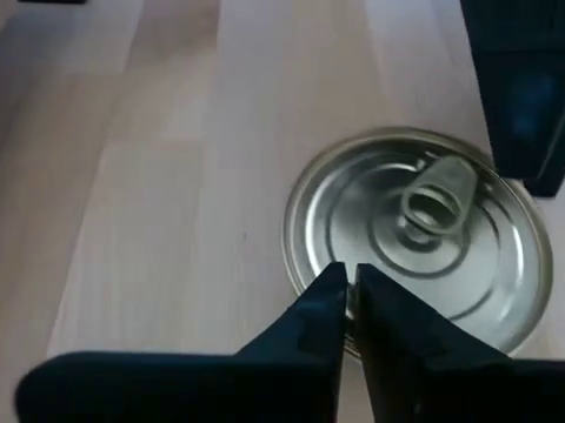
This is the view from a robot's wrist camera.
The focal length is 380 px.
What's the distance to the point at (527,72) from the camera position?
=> ~8.8cm
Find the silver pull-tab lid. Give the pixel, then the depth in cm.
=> (429,223), 12.5cm
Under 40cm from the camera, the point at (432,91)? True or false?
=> True
